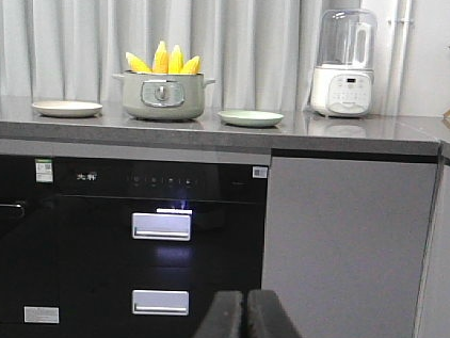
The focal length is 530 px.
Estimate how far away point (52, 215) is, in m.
1.486
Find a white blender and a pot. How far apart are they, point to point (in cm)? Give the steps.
White blender: at (343, 73), depth: about 181.1 cm
Pot: at (151, 96), depth: about 149.0 cm
Difference in the image plane: about 61.5 cm
Depth difference = 181.1 - 149.0 = 32.1 cm
Distance = sqrt(difference in the image plane^2 + depth difference^2) = sqrt(61.5^2 + 32.1^2) = 69.4 cm
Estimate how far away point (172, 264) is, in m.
1.540
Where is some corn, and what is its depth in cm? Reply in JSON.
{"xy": [160, 64], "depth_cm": 165.2}
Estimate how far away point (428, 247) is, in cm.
152.5
